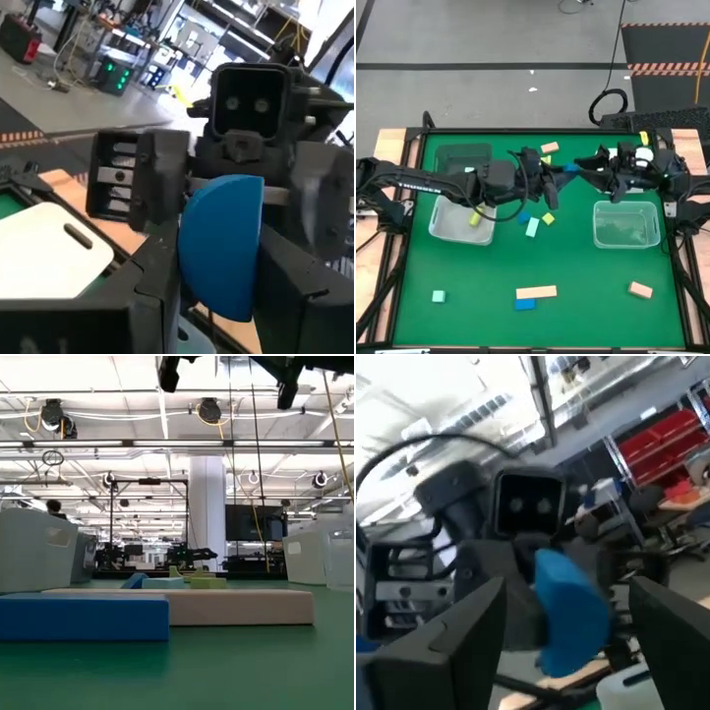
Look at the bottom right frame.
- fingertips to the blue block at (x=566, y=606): 6 mm
